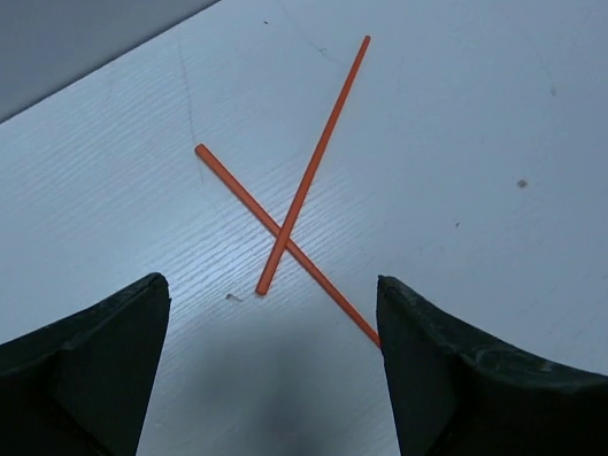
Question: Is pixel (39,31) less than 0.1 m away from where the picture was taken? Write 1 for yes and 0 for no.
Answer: 0

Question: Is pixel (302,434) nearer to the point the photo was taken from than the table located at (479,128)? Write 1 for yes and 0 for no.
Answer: 1

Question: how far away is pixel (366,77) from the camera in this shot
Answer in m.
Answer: 0.308 m.

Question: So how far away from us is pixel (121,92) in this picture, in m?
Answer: 0.284 m.

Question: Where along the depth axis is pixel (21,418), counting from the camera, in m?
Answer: 0.068 m.

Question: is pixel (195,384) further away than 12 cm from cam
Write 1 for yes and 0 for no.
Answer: 1

